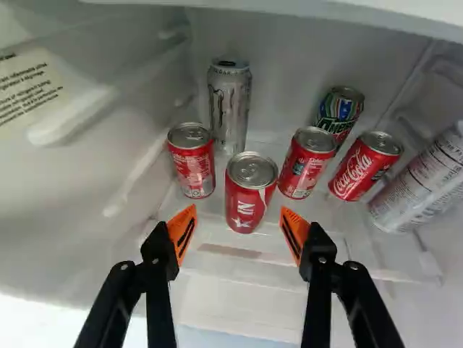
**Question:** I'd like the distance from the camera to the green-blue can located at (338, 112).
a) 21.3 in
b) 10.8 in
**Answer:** b) 10.8 in

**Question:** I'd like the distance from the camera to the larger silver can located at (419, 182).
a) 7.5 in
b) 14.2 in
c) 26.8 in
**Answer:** a) 7.5 in

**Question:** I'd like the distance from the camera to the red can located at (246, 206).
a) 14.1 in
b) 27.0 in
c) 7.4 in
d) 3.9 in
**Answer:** c) 7.4 in

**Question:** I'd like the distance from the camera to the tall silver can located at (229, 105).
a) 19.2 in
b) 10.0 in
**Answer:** b) 10.0 in

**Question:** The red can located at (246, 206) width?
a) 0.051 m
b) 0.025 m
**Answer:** a) 0.051 m

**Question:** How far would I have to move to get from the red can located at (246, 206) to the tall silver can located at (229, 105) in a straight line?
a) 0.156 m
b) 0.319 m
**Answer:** a) 0.156 m

